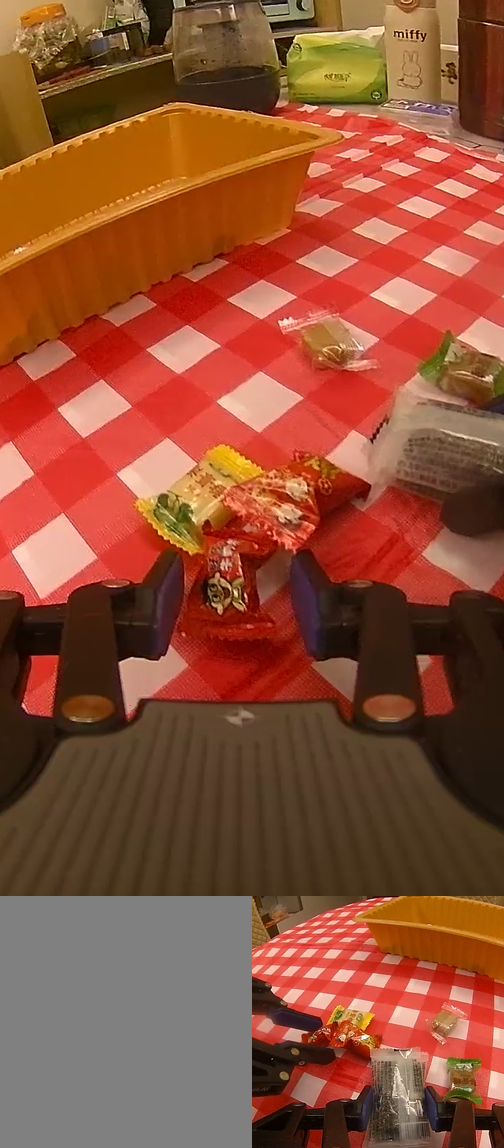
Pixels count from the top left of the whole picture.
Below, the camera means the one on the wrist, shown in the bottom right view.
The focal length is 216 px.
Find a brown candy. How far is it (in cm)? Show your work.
Position in the image: (444, 1023)
Edge pixels: (436, 1014), (454, 1029)
Span in pixels = sqrt((454 - 436)^2 + (1029 - 1014)^2) = 23 px
True span: about 2.2 cm
Depth = focal length * true span / span in pixels = 216 * 2.2 / 23 = 20.7 cm
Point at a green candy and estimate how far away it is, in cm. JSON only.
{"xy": [462, 1081], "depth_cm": 16.0}
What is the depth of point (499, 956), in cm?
22.7
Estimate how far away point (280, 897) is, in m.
1.691
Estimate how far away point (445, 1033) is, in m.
0.202
